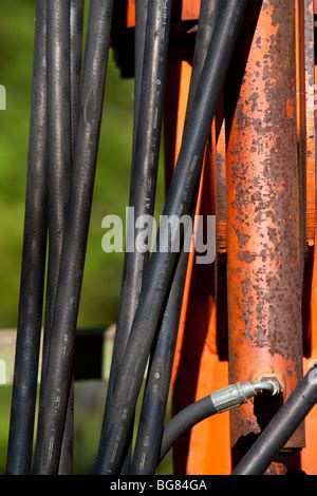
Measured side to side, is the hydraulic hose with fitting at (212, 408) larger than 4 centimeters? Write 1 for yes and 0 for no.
0

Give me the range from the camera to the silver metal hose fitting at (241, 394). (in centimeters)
Depth: 130.2 centimeters.

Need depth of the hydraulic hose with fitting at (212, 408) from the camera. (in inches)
The camera is 51.0 inches from the hydraulic hose with fitting at (212, 408).

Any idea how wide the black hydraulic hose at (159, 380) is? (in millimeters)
The black hydraulic hose at (159, 380): about 19 millimeters.

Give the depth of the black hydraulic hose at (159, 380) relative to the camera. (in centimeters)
Estimated at 131.6 centimeters.

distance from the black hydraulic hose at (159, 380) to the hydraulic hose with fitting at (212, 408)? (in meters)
approx 0.057 meters

